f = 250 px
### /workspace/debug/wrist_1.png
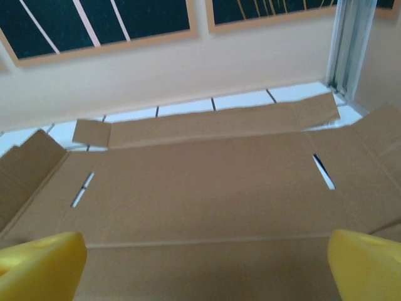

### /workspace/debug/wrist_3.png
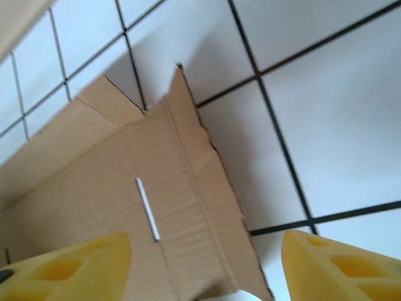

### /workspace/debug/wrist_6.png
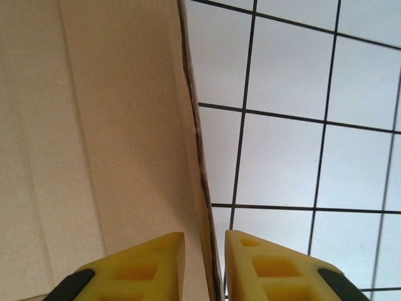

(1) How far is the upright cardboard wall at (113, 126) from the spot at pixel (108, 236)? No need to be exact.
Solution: Best guess: 10cm.
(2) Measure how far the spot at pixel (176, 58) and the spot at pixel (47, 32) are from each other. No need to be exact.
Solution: roughly 11cm
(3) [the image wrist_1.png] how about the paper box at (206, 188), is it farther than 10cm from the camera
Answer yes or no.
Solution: Yes.
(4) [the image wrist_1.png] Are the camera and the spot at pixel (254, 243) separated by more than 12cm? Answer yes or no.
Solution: Yes.
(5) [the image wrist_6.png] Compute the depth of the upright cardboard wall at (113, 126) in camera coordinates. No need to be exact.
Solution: Around 23cm.
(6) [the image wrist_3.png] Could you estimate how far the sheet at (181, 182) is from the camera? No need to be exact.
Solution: Estimated at 20cm.
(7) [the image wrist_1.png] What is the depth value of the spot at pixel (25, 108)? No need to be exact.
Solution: Roughly 48cm.
